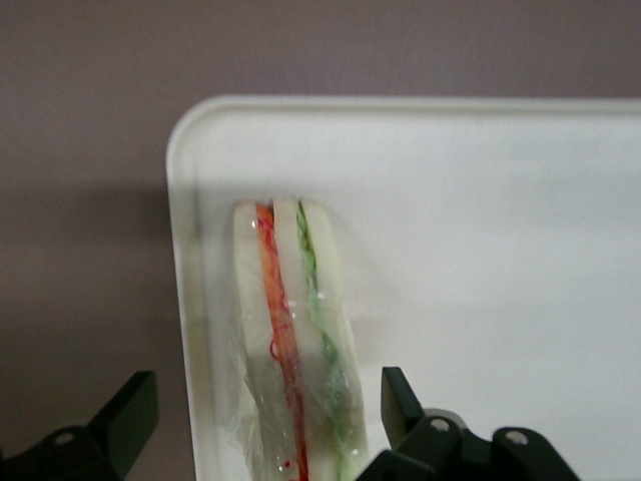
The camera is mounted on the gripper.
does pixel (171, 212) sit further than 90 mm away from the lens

Yes.

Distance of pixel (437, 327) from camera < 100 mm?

No.

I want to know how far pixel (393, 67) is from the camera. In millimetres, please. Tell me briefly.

That's 204 mm.

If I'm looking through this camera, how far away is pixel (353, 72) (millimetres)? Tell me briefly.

Its depth is about 203 mm.

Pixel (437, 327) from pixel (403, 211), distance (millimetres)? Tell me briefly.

75 mm

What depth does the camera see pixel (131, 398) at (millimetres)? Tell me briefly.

124 mm, roughly.

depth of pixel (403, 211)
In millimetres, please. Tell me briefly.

Close to 220 mm.

